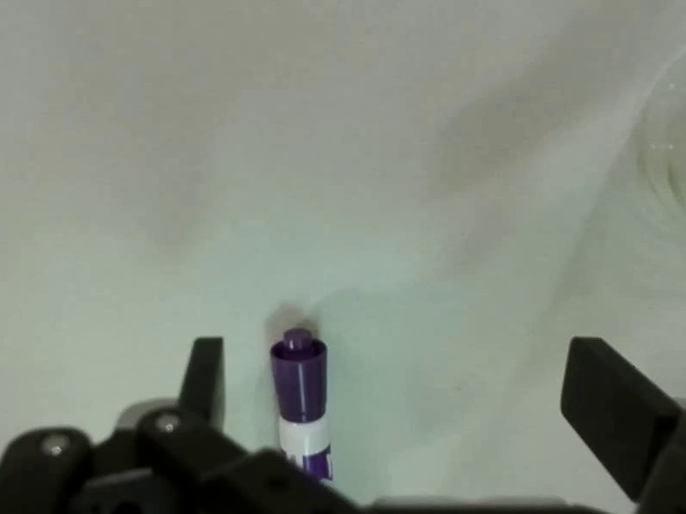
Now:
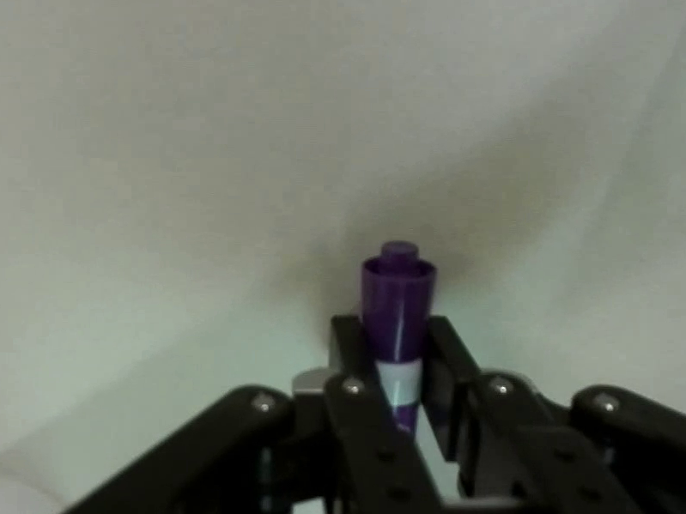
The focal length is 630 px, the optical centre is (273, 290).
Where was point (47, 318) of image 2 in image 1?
[96, 391]
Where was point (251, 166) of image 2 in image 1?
[270, 274]
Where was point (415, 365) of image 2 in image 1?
moved
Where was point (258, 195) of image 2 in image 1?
[275, 296]
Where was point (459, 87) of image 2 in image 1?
[436, 218]
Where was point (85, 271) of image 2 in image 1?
[131, 354]
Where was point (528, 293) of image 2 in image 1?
[490, 376]
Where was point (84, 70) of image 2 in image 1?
[142, 200]
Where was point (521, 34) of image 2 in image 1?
[484, 180]
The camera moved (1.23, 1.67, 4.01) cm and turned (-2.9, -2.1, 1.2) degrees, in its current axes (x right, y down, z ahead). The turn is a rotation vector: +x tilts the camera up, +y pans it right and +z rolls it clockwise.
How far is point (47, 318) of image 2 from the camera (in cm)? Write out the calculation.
Same point in image 1: (96, 391)
Lens distortion: small
Corrected for the turn = (96, 391) rotated by (2.9, 2.1, -1.2) degrees = (124, 361)
Parallax in x = 124 − 47 = 77 px
Pixels from centre = 124 − 273 = -149 px
Depth = (focal length × move right − pixels from centre × move ahead) ÷ parallax = (630 × 1.23 − (-149) × 4.01) ÷ 77 = (774.9 − (-597.49)) ÷ 77 = 1372.39 ÷ 77 = 17.8 cm
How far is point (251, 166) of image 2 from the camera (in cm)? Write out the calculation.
Same point in image 1: (270, 274)
Lens distortion: small
Corrected for the turn = (270, 274) rotated by (2.9, 2.1, -1.2) degrees = (292, 242)
Parallax in y = 242 − 166 = 76 px
Pixels from centre = 242 − 290 = -48 px
Depth = (focal length × move down − pixels from centre × move ahead) ÷ parallax = (630 × 1.67 − (-48) × 4.01) ÷ 76 = (1052.1 − (-192.48)) ÷ 76 = 1244.58 ÷ 76 = 16.4 cm
